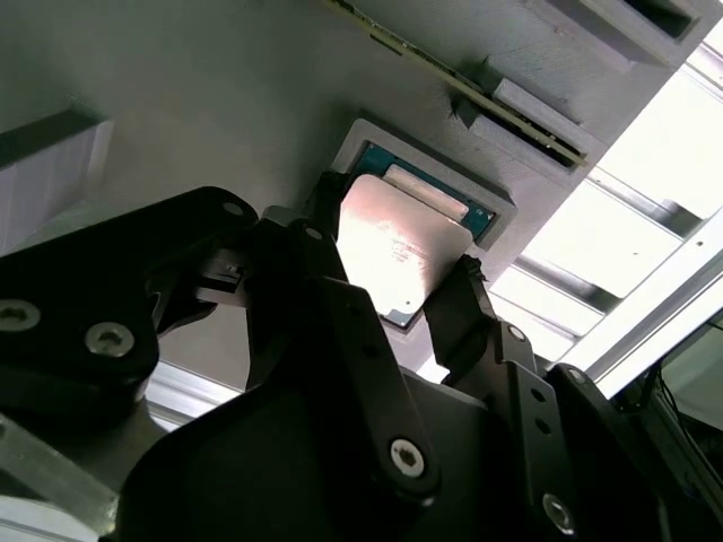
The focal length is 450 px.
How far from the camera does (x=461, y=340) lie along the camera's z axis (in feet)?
0.430

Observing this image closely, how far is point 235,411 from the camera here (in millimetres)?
66

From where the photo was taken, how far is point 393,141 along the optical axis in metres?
0.130

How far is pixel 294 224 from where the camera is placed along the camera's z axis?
11.1 cm

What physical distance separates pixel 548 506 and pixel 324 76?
12.0 centimetres

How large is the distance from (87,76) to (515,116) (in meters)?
0.126

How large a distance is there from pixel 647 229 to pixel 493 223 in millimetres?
65

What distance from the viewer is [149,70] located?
13.3 cm

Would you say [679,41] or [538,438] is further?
[679,41]

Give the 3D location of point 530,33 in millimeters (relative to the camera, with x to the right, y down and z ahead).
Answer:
(47, -65, 123)

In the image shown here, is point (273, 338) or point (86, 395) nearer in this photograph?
point (86, 395)

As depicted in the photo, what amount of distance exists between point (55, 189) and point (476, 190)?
126 mm

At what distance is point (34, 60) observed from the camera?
0.438 feet

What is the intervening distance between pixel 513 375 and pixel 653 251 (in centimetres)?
10.7

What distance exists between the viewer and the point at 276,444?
2.52 inches

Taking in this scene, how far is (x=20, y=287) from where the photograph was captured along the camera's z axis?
64 millimetres

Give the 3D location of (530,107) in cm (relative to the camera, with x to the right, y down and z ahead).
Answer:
(4.3, -4.1, 11.2)

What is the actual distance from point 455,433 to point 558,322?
0.125 m

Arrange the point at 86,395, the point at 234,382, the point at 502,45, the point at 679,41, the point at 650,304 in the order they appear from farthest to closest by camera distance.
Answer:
1. the point at 234,382
2. the point at 650,304
3. the point at 502,45
4. the point at 679,41
5. the point at 86,395

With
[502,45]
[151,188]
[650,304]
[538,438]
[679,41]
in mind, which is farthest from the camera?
[650,304]

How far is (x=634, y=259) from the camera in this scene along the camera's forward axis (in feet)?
0.550

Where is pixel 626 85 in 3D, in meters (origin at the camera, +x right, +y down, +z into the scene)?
(0.078, -0.054, 0.129)

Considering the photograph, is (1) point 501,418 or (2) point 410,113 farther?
(2) point 410,113
